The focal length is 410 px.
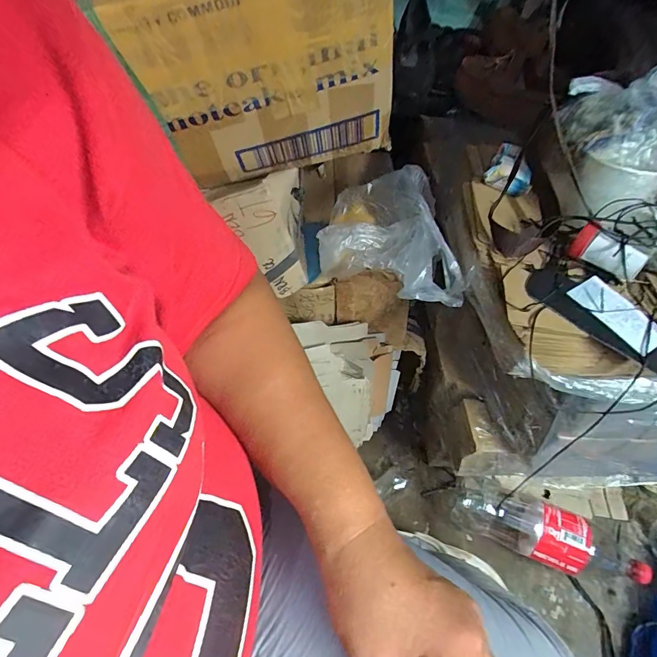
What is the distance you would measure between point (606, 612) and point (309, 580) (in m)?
0.66

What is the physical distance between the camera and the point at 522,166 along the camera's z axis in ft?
1.65

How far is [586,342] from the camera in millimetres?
405

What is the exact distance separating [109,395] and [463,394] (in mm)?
582

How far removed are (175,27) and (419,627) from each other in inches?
17.24

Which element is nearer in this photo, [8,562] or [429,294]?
[8,562]

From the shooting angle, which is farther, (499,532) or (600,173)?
(499,532)

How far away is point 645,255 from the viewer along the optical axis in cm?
41.3

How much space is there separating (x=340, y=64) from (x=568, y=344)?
0.35 m

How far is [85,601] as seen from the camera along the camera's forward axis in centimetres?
12.1

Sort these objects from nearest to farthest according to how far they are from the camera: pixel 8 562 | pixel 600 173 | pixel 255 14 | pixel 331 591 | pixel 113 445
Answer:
pixel 8 562, pixel 113 445, pixel 331 591, pixel 255 14, pixel 600 173

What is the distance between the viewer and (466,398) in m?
0.64

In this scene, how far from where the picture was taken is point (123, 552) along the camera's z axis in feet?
0.43

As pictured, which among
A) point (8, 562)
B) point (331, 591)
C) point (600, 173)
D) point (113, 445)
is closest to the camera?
point (8, 562)

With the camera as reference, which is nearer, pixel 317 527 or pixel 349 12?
pixel 317 527

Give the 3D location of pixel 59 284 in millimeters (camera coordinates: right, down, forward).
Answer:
(-89, -15, 136)

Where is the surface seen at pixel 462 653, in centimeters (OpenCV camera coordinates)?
(6.5, 15.7, 19.8)

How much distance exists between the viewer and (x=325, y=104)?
415mm

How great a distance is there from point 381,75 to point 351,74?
0.03 metres

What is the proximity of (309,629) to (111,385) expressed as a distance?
21.0 centimetres

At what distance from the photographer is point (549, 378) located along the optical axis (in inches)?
16.07

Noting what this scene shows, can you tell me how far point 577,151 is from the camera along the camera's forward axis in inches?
17.76

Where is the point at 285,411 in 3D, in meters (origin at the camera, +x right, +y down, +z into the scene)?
(-0.028, 0.053, 0.260)
